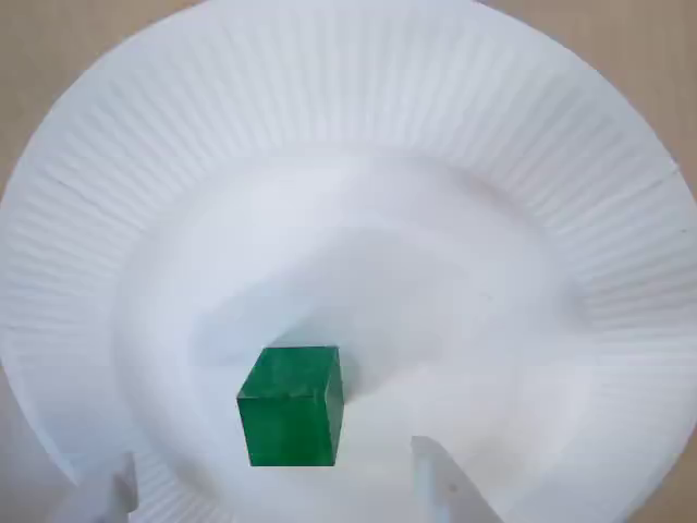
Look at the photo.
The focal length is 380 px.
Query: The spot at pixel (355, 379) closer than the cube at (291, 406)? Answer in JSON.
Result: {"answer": false}
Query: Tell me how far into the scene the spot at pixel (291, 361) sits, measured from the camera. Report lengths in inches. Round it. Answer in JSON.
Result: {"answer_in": 4}
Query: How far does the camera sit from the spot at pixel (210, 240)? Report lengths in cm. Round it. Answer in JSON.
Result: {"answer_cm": 10}
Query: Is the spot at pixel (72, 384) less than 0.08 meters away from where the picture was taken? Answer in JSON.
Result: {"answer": false}
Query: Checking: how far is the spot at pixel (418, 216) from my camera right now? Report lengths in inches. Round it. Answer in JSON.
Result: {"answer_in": 4}
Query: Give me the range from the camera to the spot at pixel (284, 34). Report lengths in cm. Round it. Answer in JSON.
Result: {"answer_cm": 8}
